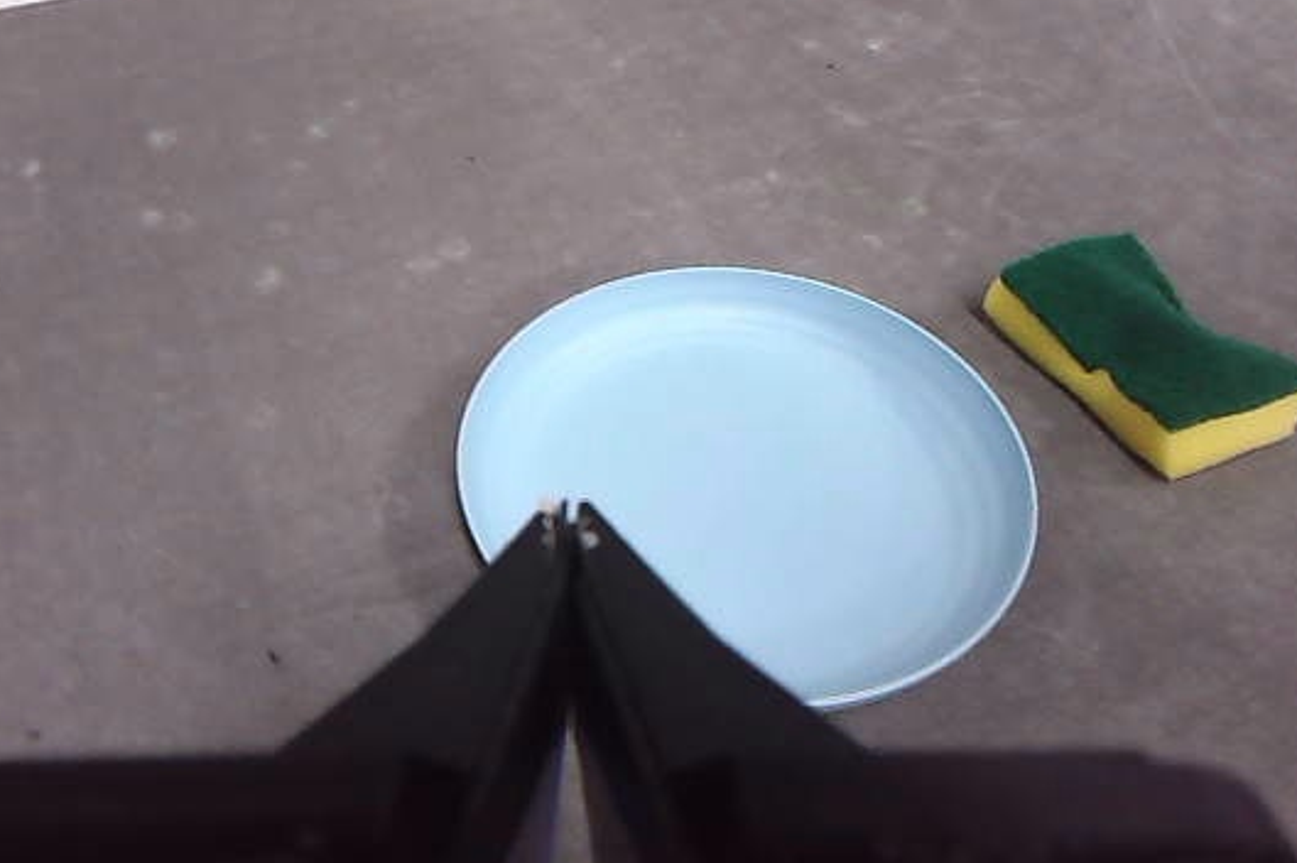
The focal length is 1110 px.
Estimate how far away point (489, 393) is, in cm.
42.5
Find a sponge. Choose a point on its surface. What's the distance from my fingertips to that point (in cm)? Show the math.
Where the fingertips would meet: pixel (567, 541), depth ≈ 13.3 cm
Sponge: pixel (1151, 349), depth ≈ 43.4 cm
Ahead = object depth − fingertip depth = 43.4 − 13.3 = 30.1 cm
Right of the fingertips ≈ 22.6 cm
Down from the fingertips ≈ -1.4 cm
Total distance = √(ahead² + right² + down²) = √(30.1² + 22.6² + (-1.4)²) = 37.7 cm
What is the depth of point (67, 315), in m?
0.494
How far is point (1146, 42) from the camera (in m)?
0.684
